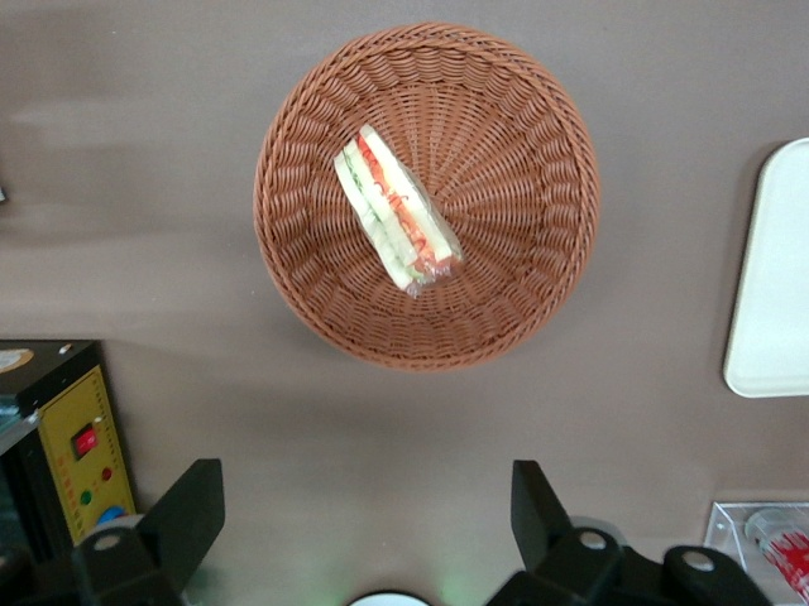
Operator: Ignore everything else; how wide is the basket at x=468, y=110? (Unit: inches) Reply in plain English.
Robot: The real width of the basket at x=468, y=110 is roughly 11.3 inches.
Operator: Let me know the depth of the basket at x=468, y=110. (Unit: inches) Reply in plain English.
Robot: The camera is separated from the basket at x=468, y=110 by 16.7 inches.
